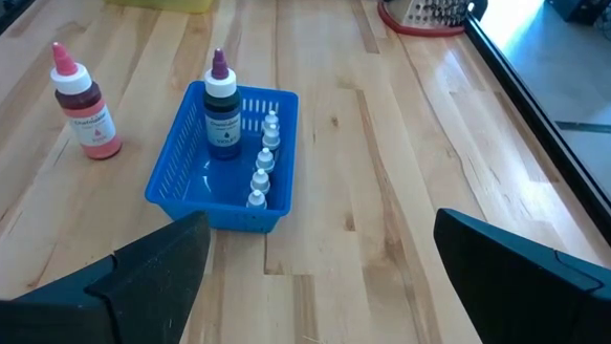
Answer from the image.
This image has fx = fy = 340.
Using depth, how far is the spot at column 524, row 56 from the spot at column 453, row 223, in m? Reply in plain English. The vector from the spot at column 524, row 56 to the spot at column 453, row 223 has a length of 2.848 meters.
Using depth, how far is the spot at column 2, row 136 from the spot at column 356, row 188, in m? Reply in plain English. The vector from the spot at column 2, row 136 to the spot at column 356, row 188 has a length of 0.373 meters.
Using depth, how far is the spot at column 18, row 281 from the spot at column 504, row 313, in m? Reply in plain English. The vector from the spot at column 18, row 281 to the spot at column 504, row 313 has a length of 0.330 meters.
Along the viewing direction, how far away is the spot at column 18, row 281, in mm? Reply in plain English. Seen from the camera, the spot at column 18, row 281 lies at a depth of 261 millimeters.
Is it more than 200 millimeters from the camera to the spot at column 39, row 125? Yep.
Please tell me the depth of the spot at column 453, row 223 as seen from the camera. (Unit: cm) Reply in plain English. The spot at column 453, row 223 is at a depth of 9.9 centimeters.
